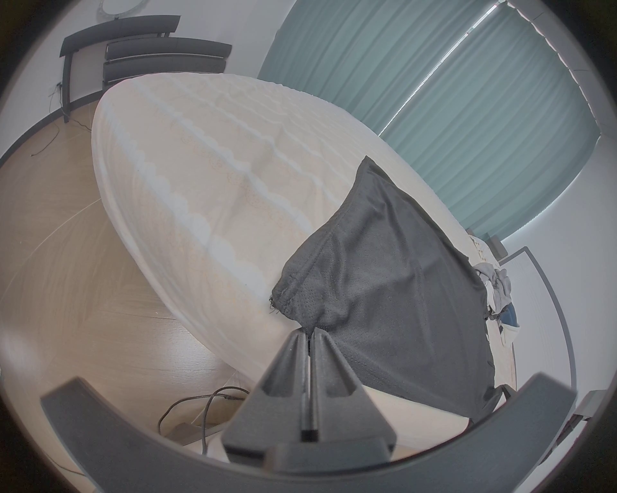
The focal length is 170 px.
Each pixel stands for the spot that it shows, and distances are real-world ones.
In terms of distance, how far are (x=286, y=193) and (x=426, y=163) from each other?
67.85 inches

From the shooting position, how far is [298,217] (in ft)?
0.536

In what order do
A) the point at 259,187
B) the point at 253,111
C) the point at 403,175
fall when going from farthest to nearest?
the point at 403,175 → the point at 253,111 → the point at 259,187

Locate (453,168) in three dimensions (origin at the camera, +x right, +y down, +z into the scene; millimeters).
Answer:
(1345, -726, 1138)

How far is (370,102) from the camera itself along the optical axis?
119.2cm

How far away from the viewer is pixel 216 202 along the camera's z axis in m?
0.128

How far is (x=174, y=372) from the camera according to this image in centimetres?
30.0

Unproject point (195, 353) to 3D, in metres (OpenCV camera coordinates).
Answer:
(-0.306, 0.293, 0.356)

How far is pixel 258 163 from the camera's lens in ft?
0.576

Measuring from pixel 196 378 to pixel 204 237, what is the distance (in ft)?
1.558

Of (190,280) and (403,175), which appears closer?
(190,280)

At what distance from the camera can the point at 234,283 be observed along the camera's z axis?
11.2 cm

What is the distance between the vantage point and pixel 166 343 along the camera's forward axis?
325 mm

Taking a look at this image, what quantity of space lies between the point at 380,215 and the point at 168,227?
0.267 metres

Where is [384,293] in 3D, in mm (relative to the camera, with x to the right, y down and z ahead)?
(82, 50, 164)

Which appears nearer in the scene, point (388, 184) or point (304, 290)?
point (304, 290)

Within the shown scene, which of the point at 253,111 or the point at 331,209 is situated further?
the point at 253,111

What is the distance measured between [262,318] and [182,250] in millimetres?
81

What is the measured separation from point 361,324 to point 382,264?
0.276ft

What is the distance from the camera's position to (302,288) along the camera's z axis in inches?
4.65

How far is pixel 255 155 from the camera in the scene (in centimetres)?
18.0

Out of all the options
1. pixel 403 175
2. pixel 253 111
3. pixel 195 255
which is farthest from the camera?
pixel 403 175

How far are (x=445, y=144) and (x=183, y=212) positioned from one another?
6.106ft
